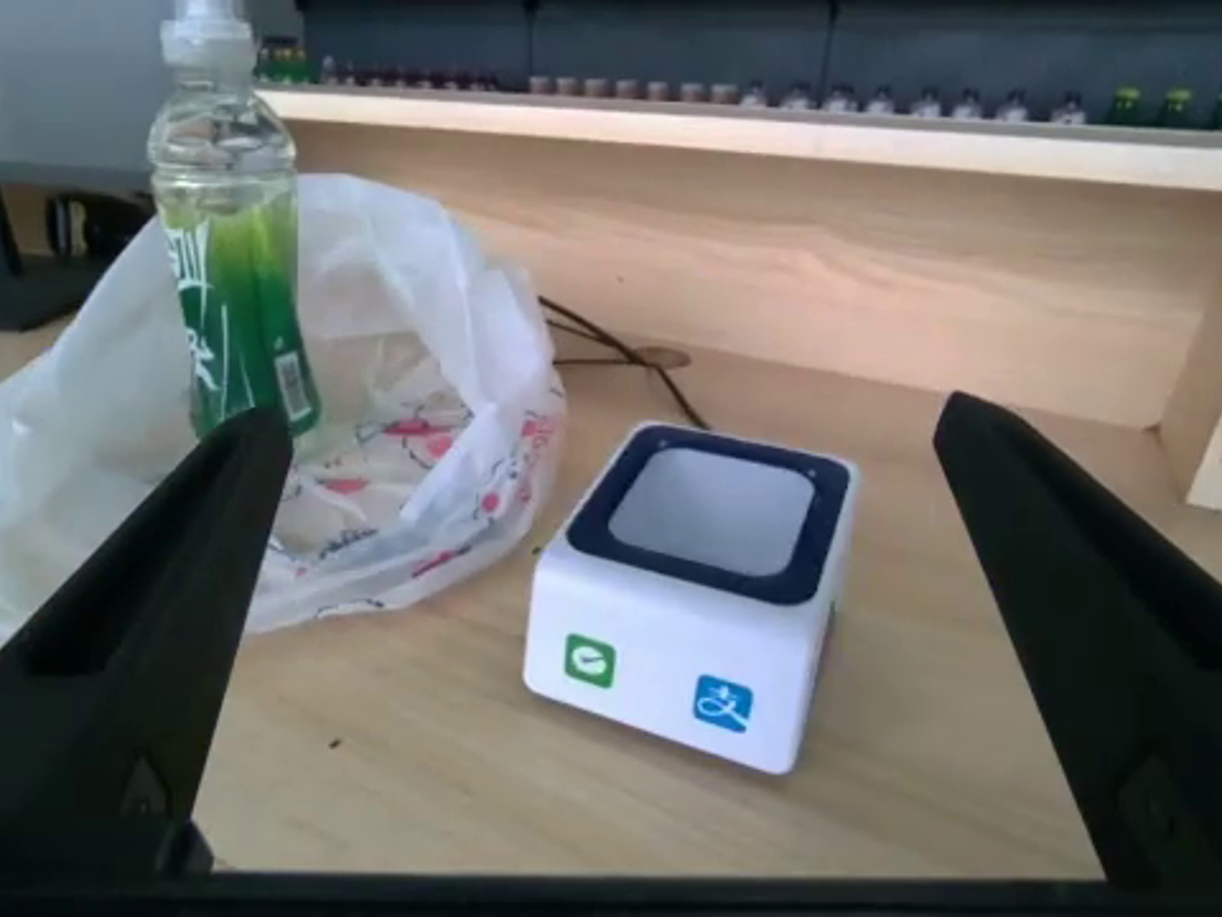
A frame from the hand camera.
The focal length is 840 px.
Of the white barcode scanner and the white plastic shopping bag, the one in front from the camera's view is the white barcode scanner.
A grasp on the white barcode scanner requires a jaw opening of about 9.7 cm.
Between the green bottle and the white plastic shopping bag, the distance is 16.2 cm.
